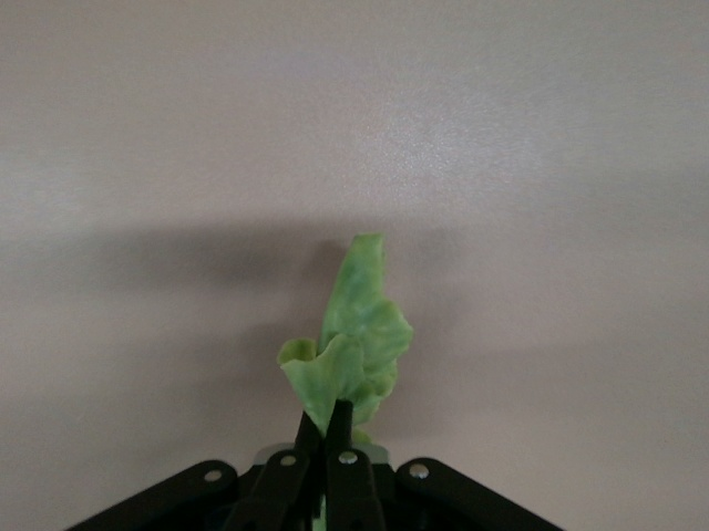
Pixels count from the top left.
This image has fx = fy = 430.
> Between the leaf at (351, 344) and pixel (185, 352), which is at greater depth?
Pixel (185, 352).
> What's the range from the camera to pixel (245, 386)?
Around 7.5 in.
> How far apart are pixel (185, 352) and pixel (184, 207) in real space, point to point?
Around 2.5 in.
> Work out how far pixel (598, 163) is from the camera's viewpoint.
Around 7.0 in.
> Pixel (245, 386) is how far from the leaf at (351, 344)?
Around 2.4 in.
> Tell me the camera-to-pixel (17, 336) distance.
Around 7.4 in.
